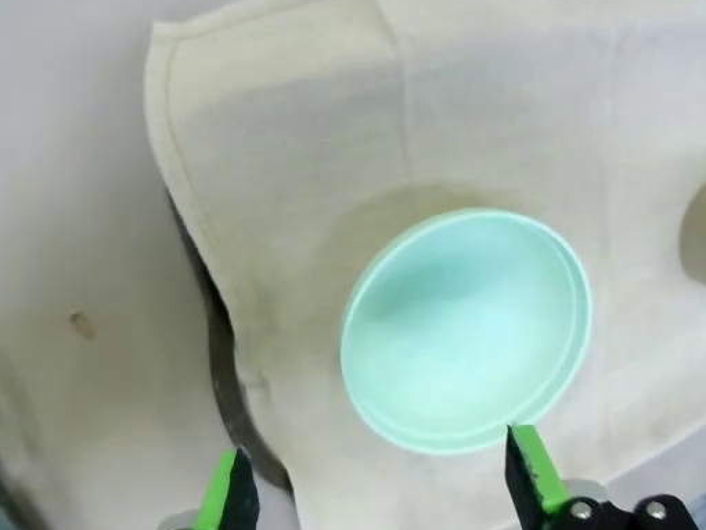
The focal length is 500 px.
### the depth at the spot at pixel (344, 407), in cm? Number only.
24.9

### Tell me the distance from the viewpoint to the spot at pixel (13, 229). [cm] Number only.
18.8

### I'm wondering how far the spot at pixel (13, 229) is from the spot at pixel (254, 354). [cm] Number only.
12.6

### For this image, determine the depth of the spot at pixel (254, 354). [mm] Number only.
226

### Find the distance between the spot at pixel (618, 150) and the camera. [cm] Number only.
22.9

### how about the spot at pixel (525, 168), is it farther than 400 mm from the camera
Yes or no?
no

